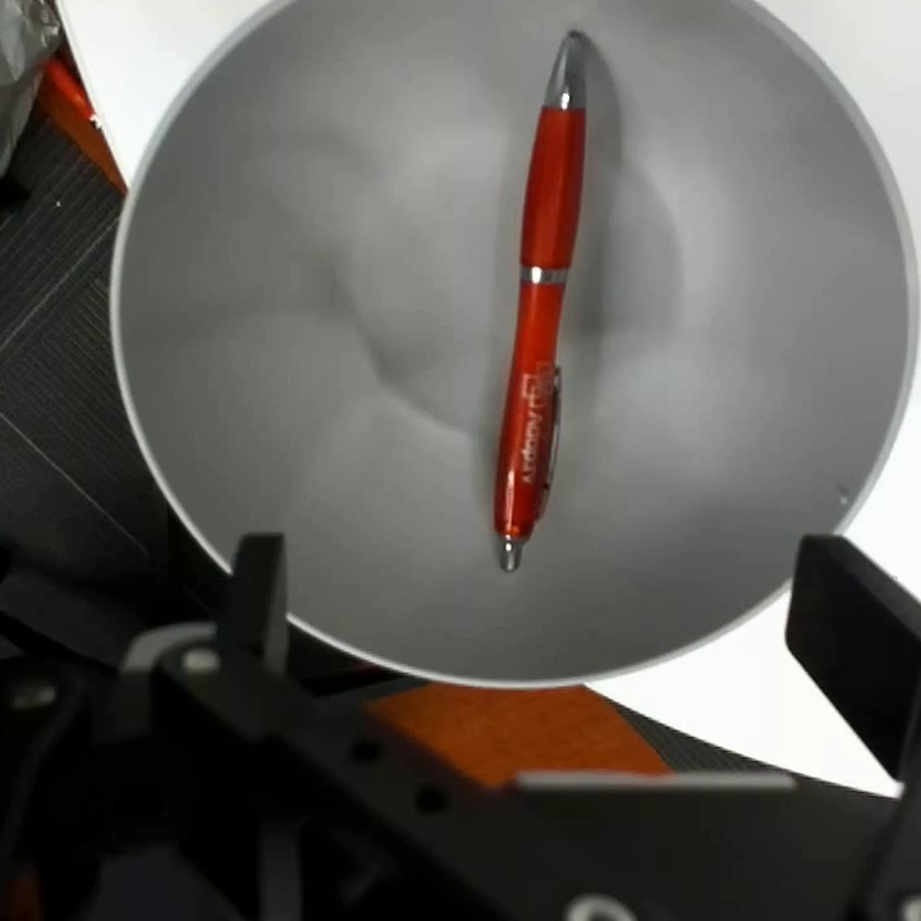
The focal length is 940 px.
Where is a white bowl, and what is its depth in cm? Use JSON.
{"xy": [299, 385], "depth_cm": 27.0}
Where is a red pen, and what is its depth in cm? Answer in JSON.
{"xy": [536, 321], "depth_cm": 24.9}
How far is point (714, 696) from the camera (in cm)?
31.5
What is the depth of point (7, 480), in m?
1.322
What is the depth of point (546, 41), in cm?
21.7
